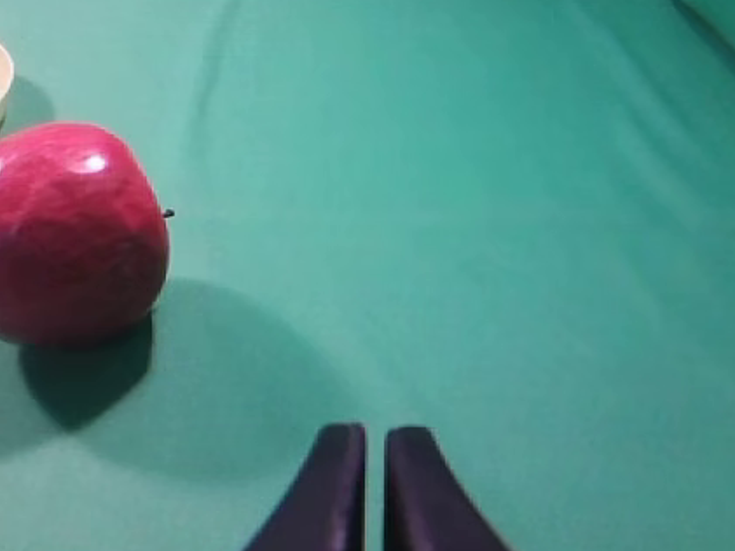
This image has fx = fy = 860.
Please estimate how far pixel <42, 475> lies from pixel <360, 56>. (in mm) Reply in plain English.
I get 328 millimeters.
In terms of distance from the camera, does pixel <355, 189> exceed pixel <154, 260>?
Yes
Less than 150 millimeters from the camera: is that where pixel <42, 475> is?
No
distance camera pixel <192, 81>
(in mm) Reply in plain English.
Approximately 498 millimeters.
